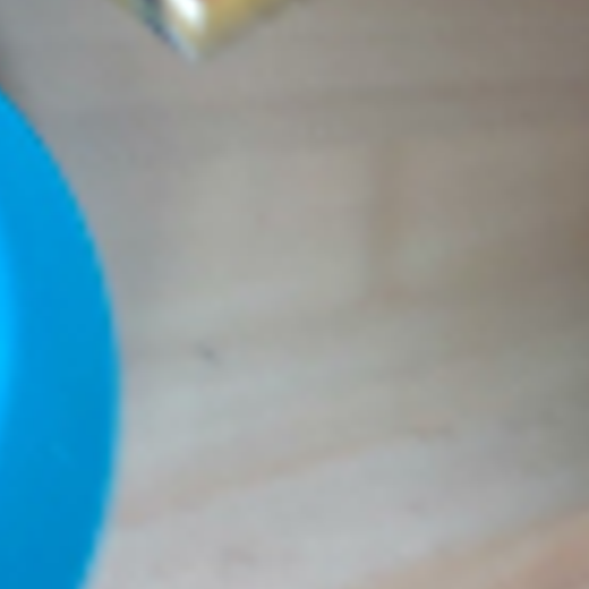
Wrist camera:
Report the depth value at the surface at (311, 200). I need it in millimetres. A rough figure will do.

305 millimeters

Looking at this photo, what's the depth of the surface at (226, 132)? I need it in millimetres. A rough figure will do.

287 millimeters

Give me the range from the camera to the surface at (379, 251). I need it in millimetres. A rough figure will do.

321 millimeters

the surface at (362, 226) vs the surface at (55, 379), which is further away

the surface at (362, 226)

